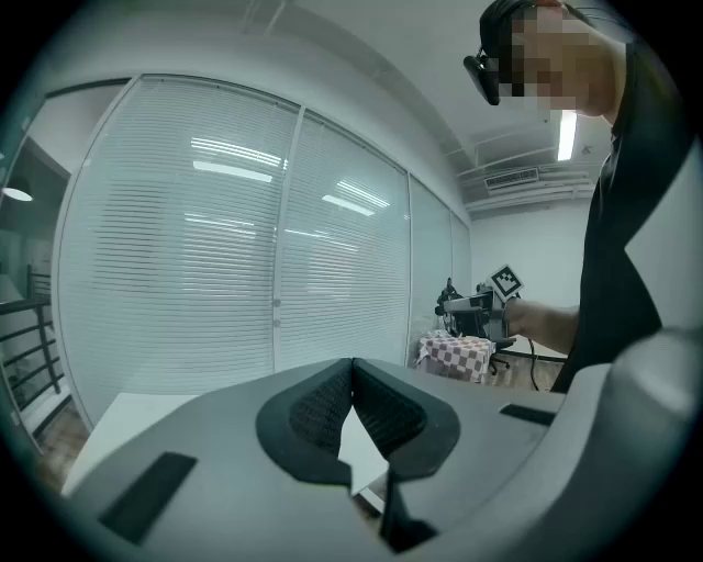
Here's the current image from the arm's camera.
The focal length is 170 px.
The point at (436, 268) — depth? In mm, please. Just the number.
2018
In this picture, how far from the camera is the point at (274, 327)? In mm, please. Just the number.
839
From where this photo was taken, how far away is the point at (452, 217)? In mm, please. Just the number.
2475
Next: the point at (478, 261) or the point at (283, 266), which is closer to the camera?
point at (283, 266)
